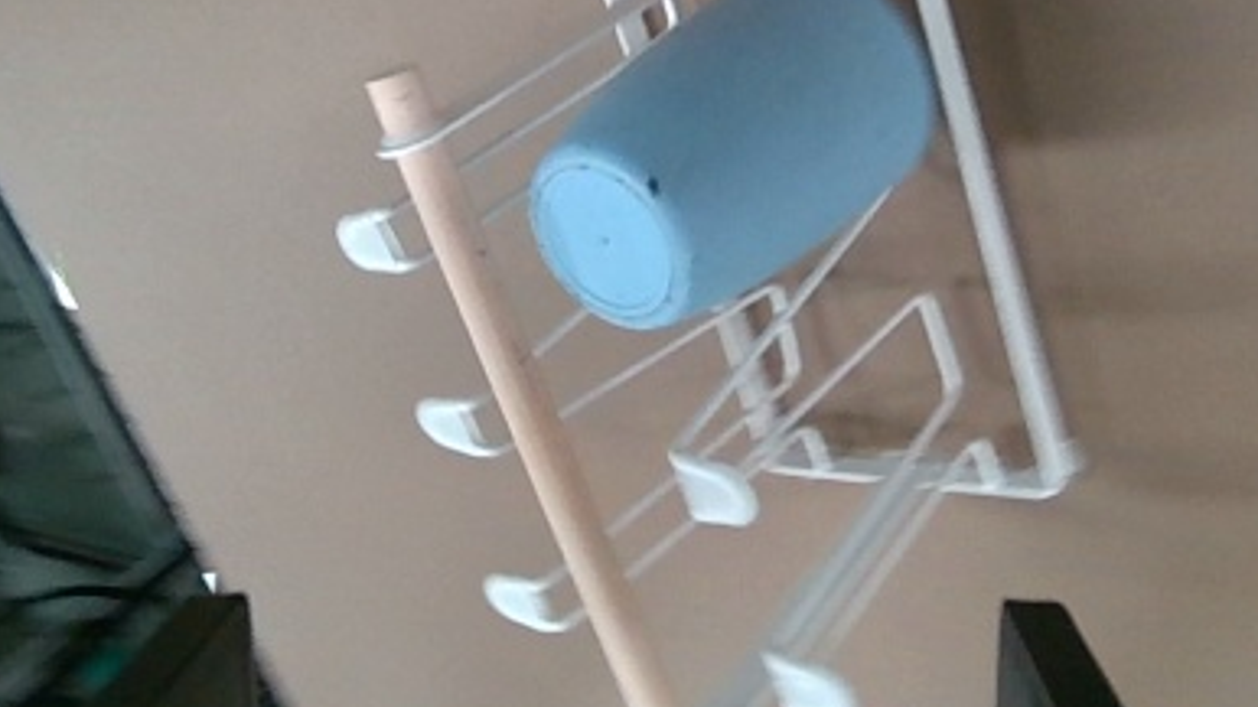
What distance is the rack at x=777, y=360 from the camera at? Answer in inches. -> 21.2in
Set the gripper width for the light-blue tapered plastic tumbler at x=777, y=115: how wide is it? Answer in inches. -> 2.6in
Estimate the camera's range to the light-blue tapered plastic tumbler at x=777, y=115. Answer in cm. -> 32.0cm
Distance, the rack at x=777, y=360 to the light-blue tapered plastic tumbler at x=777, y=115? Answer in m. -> 0.236m
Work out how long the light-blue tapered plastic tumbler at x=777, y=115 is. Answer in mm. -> 118mm
